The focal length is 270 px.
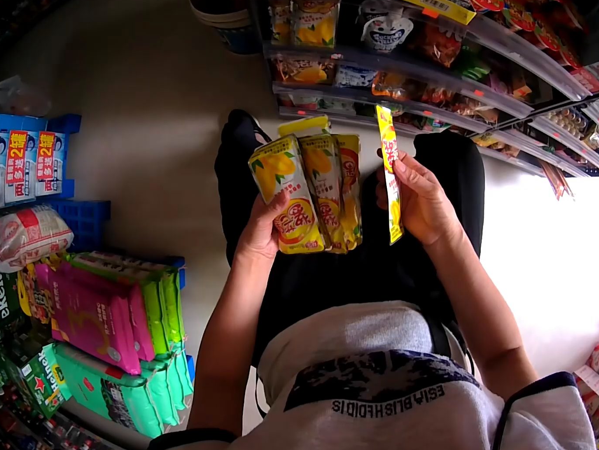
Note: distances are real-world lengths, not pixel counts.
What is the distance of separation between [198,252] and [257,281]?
70.2 centimetres

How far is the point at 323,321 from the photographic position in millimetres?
329

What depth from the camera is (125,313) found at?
629 mm

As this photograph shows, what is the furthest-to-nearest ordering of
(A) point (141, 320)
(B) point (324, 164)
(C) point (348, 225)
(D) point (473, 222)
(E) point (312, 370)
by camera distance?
(A) point (141, 320) → (D) point (473, 222) → (C) point (348, 225) → (B) point (324, 164) → (E) point (312, 370)

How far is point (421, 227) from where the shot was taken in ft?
1.032

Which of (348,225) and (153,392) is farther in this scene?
(153,392)

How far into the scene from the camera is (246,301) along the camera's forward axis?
0.357 meters

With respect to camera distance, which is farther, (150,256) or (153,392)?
(150,256)

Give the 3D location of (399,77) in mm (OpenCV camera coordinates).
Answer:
(231, -358, 547)

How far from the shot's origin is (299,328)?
1.152 feet

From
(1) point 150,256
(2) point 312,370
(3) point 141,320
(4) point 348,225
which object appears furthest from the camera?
(1) point 150,256

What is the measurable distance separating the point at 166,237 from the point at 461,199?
3.306 feet

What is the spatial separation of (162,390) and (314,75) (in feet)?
3.413

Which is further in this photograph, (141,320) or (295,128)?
(141,320)

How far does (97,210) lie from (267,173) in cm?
97.2

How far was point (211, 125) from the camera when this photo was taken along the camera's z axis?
898 millimetres

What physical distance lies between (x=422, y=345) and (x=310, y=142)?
0.284 meters

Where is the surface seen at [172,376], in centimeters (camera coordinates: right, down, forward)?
(-45.3, 51.2, 75.3)

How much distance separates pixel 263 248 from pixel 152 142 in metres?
0.843

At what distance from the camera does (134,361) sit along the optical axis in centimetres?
65.3

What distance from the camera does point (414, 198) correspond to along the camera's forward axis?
0.326 m

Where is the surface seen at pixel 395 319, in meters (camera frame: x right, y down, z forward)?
(0.117, 0.115, 0.301)

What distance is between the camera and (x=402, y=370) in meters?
0.204
